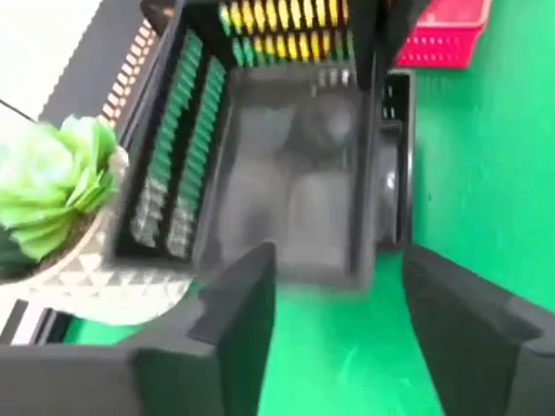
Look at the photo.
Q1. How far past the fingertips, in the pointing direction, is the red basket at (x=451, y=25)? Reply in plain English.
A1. In the pointing direction, the distance still to close between the jaws and the red basket at (x=451, y=25) is 27.0 centimetres.

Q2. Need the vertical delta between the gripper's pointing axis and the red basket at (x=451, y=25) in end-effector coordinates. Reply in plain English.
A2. To line the gripper up with the red basket at (x=451, y=25) in its own frame, it must move 7.5 centimetres up.

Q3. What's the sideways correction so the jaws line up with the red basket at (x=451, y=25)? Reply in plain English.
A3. The TCP must translate sideways to align with the red basket at (x=451, y=25), by 11.5 centimetres right.

